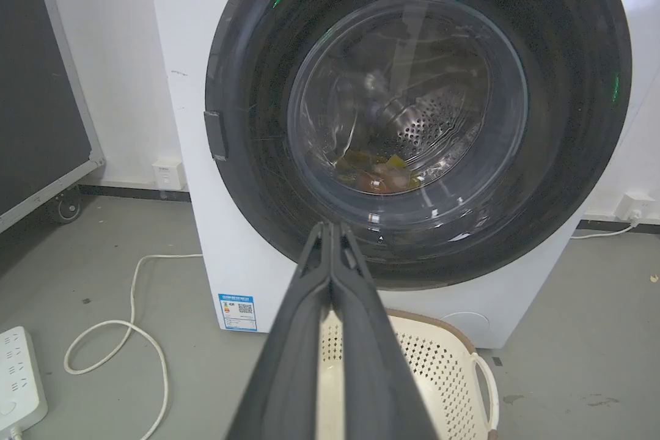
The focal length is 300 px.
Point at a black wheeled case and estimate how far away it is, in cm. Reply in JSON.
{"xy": [8, 123], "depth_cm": 71.7}
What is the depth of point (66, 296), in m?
0.737
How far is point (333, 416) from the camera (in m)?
0.527
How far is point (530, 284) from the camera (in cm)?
52.7
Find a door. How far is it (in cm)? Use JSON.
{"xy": [563, 153], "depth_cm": 35.8}
